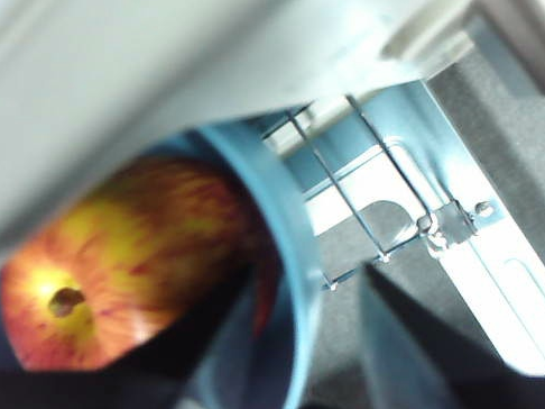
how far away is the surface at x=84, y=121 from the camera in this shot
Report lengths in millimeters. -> roughly 67 mm
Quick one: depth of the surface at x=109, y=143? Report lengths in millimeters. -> roughly 69 mm
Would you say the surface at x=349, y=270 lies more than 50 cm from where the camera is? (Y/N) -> N
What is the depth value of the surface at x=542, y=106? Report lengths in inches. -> roughly 8.0 in
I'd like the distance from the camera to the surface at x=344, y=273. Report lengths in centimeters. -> roughly 25.9 cm
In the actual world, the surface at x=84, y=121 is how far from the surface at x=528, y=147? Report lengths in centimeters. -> roughly 19.7 cm
